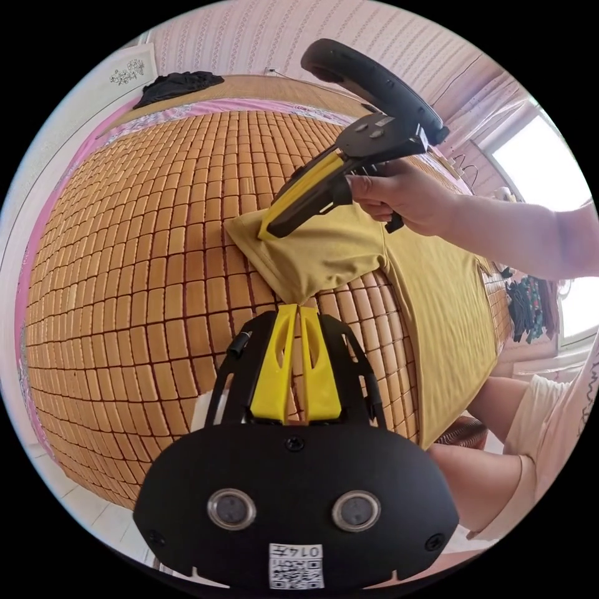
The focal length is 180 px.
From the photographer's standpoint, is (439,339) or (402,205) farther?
(439,339)

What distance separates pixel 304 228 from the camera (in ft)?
0.697

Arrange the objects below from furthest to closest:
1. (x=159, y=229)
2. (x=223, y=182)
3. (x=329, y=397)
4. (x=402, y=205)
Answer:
(x=223, y=182) → (x=159, y=229) → (x=402, y=205) → (x=329, y=397)

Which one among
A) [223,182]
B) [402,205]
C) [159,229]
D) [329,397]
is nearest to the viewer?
[329,397]

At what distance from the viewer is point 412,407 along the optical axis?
0.206 m

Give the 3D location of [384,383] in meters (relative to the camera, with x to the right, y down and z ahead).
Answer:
(0.106, 0.102, 0.200)

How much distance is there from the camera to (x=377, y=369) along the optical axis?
201mm

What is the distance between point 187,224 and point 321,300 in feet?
0.619

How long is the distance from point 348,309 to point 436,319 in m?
0.188

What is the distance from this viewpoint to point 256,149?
23.9 centimetres

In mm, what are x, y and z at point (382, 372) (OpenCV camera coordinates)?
(102, 86, 202)

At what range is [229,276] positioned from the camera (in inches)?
6.89

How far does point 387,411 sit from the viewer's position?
0.632ft

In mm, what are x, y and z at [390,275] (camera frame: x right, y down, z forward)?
(133, -44, 245)

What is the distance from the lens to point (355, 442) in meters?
0.045

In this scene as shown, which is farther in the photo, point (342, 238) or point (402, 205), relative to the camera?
point (342, 238)

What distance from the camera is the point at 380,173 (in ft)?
0.386

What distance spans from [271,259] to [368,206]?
11.8 centimetres

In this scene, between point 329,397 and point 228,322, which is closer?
point 329,397

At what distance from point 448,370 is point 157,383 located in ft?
1.420

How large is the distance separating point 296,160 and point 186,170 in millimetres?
192

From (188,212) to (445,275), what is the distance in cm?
47.7

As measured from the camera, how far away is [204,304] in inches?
6.33
